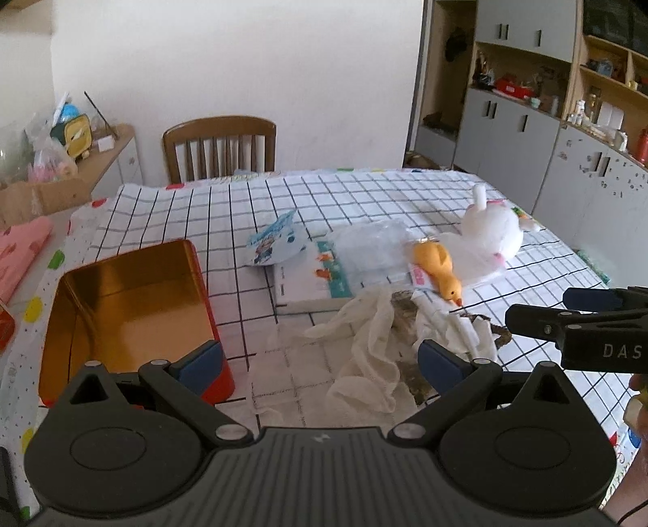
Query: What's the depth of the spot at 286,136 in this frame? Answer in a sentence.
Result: From the look of it, the spot at 286,136 is 47.7 inches from the camera.
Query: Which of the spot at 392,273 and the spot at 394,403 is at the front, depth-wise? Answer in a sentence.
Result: Weighing the spot at 392,273 against the spot at 394,403 for camera distance, the nearer is the spot at 394,403.
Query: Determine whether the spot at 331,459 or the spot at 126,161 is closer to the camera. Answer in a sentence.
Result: In this photo, of the spot at 331,459 and the spot at 126,161, the one closer to the camera is the spot at 331,459.
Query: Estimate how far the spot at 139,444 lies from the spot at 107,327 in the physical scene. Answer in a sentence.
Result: The 3D distance between the spot at 107,327 and the spot at 139,444 comes to 12.9 inches.
